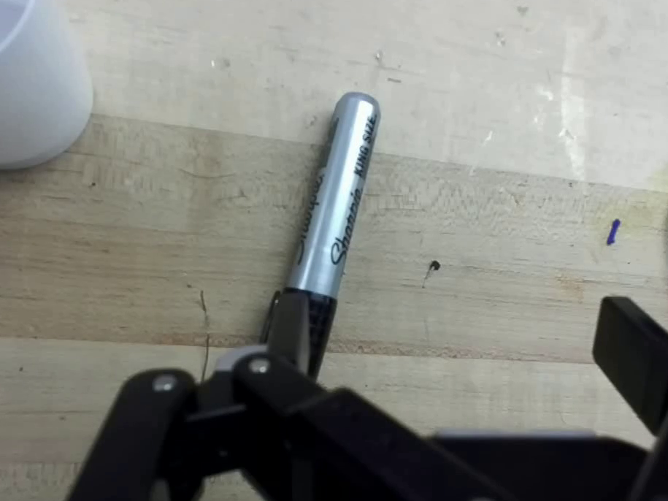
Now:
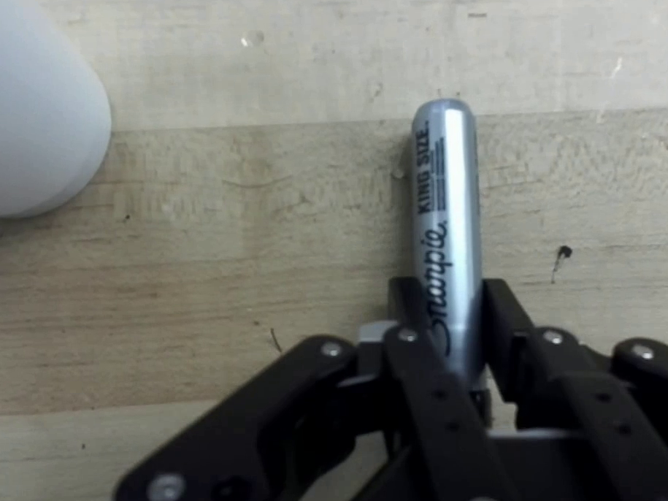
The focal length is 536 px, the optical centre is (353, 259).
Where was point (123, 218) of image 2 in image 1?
[89, 184]
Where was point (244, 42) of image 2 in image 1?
[213, 64]
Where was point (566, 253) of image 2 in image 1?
[436, 266]
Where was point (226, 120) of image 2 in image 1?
[189, 121]
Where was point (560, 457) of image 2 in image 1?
on the gripper
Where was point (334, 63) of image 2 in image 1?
[282, 94]
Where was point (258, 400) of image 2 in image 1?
on the gripper
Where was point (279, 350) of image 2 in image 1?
[204, 310]
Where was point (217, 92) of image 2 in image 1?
[185, 99]
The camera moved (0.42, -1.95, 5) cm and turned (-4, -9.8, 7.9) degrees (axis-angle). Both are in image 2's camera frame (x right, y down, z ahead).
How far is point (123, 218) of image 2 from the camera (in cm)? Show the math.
Same point in image 1: (89, 184)
Lens distortion: small
With the camera's turn undone = (89, 184) rotated by (4, 9.8, -7.9) degrees = (183, 181)
Shift in x = 183 − 123 = 60 px
Pixels from centre = 183 − 353 = -170 px
Depth = (focal length × move right − pixels from centre × move ahead) / shift = (536 × 0.42 − (-170) × 5) / 60 = (225.12 − (-850)) / 60 = 1075.12 / 60 = 17.9 cm
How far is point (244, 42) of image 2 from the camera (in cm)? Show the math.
Same point in image 1: (213, 64)
Lens distortion: small
With the camera's turn undone = (213, 64) rotated by (4, 9.8, -7.9) degrees = (277, 43)
Shift in x = 277 − 244 = 33 px
Pixels from centre = 277 − 353 = -76 px
Depth = (focal length × move right − pixels from centre × move ahead) / shift = (536 × 0.42 − (-76) × 5) / 33 = (225.12 − (-380)) / 33 = 605.12 / 33 = 18.3 cm
